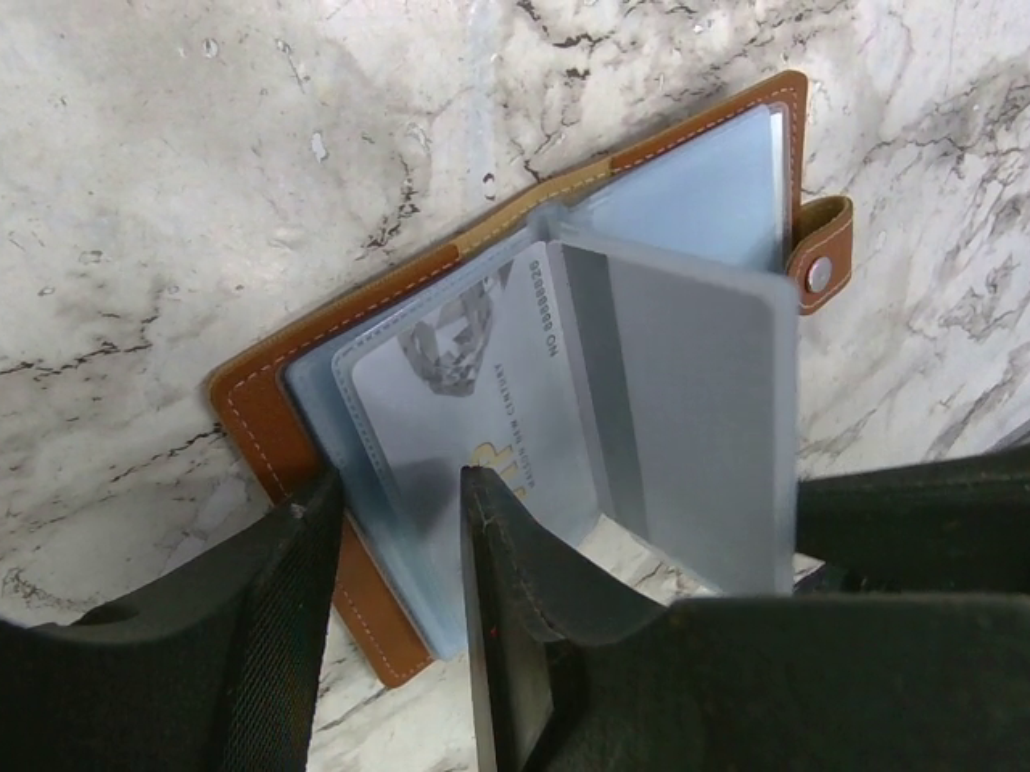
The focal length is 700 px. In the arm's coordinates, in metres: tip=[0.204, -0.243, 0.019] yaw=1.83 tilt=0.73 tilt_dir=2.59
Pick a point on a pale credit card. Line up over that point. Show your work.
Pale credit card: pixel (454, 386)
Spot straight below the gripper: (399, 481)
Gap right in the image ~ 0.013 m
Gap up in the image ~ 0.019 m
Image right, in the arm's axes = (cos(yaw), sin(yaw)) = (cos(1.83), sin(1.83)) = (-0.256, 0.967)
Image up, in the arm's axes = (-sin(yaw), cos(yaw)) = (-0.967, -0.256)
Move = gap right * image right + gap up * image up = 0.013 * (-0.256, 0.967) + 0.019 * (-0.967, -0.256) = (-0.022, 0.008) m
Target = tip + move = (0.204, -0.243) + (-0.022, 0.008) = (0.182, -0.235) m
Length of the move = sqrt((-0.022)**2 + 0.008**2) = 0.023 m
Lined up to begin with (within 0.02 m)? 0.023 >= 0.02, so no
